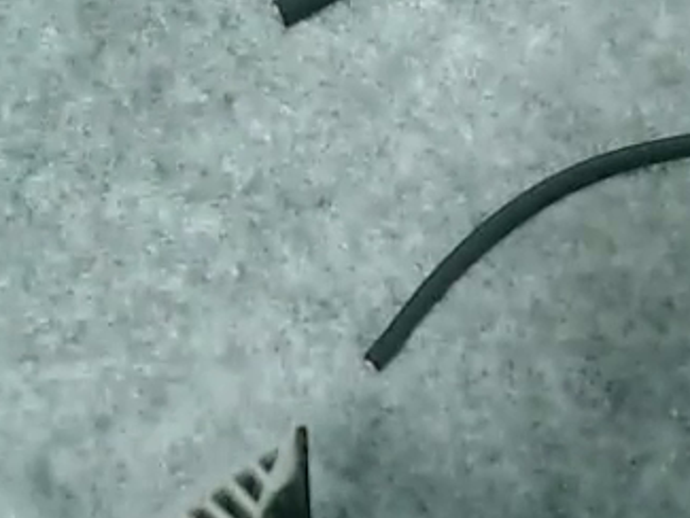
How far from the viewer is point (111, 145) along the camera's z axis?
163 millimetres

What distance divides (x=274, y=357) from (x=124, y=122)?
4.8 cm

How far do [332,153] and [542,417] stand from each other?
2.25 inches

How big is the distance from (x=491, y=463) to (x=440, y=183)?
4.9cm

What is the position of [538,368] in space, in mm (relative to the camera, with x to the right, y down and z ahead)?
(32, 18, 157)

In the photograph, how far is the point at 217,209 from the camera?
161 mm

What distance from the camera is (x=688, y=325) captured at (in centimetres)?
16.2

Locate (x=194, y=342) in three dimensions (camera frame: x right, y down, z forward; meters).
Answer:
(-0.024, 0.013, 0.154)

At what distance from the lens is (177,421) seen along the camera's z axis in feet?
0.49

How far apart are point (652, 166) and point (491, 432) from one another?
0.189 ft

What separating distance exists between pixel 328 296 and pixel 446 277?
2.0 centimetres

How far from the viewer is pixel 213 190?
0.532 ft

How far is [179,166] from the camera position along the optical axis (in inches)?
6.41

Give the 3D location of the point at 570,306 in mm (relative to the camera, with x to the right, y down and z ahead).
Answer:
(38, 8, 161)

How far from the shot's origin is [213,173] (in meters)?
0.16

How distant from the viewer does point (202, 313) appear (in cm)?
15.5

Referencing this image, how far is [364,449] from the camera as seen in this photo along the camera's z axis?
0.494 ft
